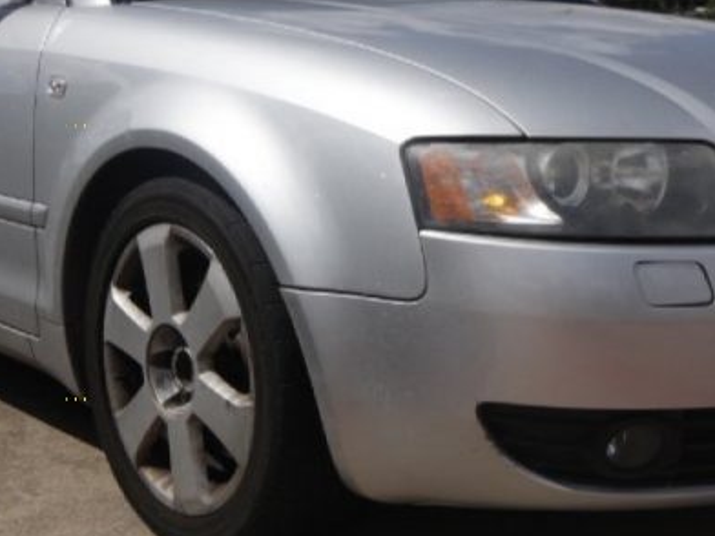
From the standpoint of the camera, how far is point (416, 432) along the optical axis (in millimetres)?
2100

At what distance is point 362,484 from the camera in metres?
2.19

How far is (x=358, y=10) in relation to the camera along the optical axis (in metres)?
2.64

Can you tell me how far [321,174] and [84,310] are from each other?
2.71ft

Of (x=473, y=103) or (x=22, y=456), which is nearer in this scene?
(x=473, y=103)

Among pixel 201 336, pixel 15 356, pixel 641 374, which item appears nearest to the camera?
pixel 641 374

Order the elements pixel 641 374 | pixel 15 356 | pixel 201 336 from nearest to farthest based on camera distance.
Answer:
pixel 641 374 → pixel 201 336 → pixel 15 356

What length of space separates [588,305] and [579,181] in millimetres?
204

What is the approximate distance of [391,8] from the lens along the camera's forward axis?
2.71 meters

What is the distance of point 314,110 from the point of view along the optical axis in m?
2.16

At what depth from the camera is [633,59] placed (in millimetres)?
2333

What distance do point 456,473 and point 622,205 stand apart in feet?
1.72

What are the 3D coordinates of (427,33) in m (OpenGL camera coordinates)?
(0.13, 0.44, -2.39)

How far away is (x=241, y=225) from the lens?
2259 mm

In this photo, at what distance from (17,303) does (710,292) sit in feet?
5.33

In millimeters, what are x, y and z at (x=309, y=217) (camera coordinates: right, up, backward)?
(-80, 83, -2137)

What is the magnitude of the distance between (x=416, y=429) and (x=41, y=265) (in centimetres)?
108

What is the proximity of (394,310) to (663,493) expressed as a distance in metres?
0.54

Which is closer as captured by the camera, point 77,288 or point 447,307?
point 447,307

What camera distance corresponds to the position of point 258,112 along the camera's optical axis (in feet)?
7.36

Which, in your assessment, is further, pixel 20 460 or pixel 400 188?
pixel 20 460

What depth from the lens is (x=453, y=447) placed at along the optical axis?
2.09 m

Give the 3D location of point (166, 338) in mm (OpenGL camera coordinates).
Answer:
(-372, -138, -2519)
